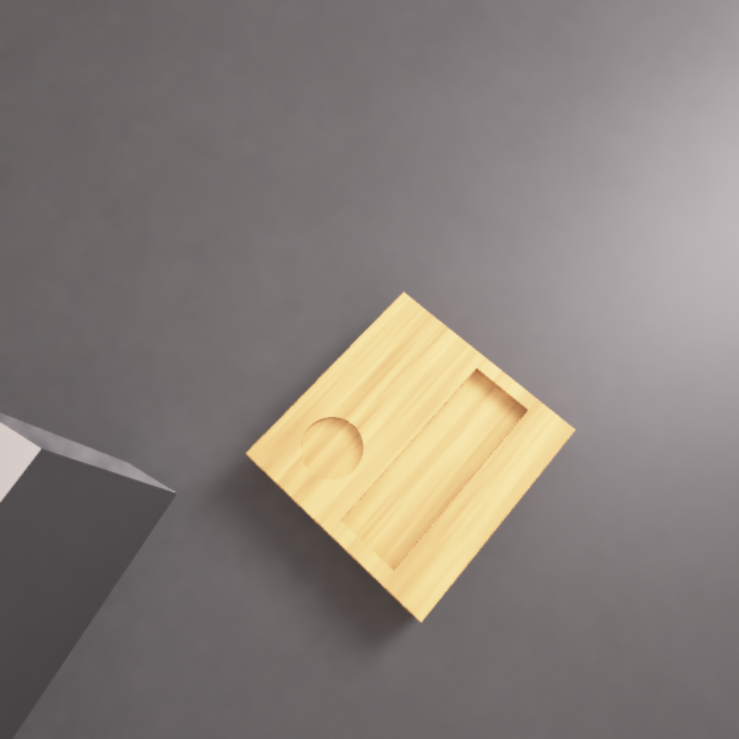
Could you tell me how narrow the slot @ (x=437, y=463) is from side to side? ~3.4 cm
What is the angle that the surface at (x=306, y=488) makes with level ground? ~0°
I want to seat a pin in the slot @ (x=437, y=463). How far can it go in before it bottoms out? ~0.5 cm
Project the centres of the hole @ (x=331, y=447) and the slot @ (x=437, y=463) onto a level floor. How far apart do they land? ~5.3 cm
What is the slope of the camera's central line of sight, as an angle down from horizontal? ~71°
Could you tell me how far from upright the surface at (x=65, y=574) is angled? ~0°
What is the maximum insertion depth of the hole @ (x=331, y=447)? ~0.3 cm
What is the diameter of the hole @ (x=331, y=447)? ~3.2 cm
